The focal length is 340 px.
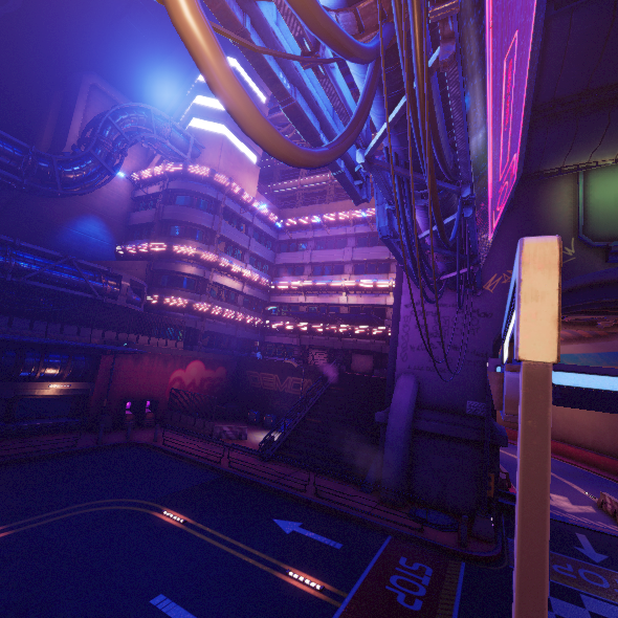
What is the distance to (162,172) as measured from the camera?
3162cm

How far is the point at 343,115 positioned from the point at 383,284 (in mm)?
27310

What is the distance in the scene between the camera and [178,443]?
21332 mm

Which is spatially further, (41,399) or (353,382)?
(353,382)

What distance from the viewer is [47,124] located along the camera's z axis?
31243mm

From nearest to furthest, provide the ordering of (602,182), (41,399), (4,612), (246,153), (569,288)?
(4,612)
(602,182)
(569,288)
(41,399)
(246,153)

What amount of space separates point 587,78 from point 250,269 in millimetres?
29295

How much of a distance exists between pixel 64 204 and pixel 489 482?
118ft

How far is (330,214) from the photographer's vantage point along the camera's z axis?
37443 millimetres

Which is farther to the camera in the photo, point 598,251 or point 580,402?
point 598,251

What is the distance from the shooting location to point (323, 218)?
124 feet

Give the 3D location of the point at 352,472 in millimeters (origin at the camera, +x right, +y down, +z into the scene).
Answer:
(2425, 9171, 18519)

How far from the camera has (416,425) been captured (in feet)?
54.9

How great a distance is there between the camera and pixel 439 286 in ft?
57.4

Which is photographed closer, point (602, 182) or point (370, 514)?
point (370, 514)

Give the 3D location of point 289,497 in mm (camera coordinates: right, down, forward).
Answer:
(-909, 8812, 15453)

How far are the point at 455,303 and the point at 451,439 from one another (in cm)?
684

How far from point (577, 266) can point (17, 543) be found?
23538 mm

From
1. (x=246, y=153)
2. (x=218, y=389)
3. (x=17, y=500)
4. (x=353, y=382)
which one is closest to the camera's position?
(x=17, y=500)

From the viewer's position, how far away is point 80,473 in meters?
15.1

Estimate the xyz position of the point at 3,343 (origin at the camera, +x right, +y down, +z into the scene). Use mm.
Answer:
(-16371, 1840, 17720)

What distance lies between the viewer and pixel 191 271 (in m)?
30.0

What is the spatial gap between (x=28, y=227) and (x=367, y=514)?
103 ft
